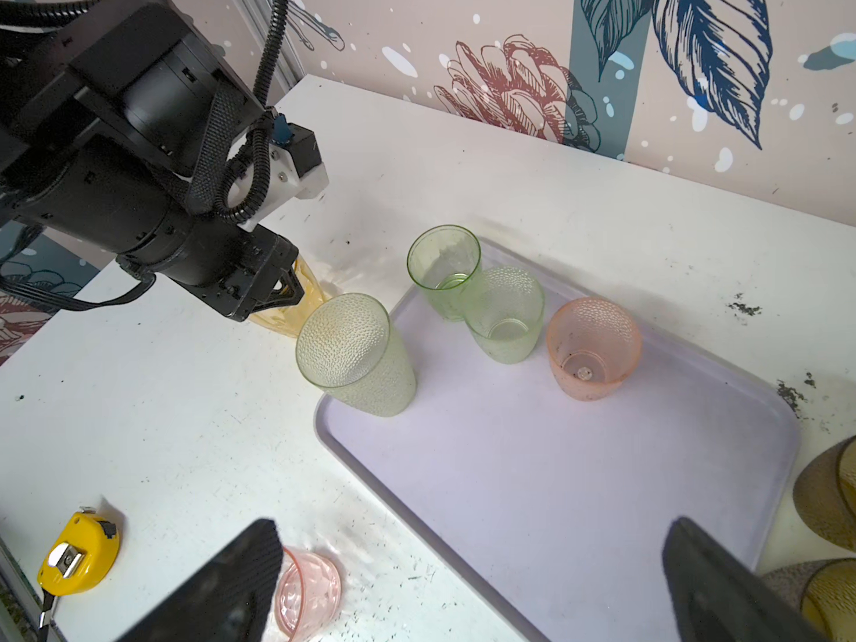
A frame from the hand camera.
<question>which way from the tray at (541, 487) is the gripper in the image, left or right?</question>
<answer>left</answer>
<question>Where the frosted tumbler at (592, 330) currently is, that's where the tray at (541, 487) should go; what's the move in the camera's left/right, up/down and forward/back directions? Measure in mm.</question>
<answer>51 millimetres to the right; 129 millimetres up; 20 millimetres forward</answer>
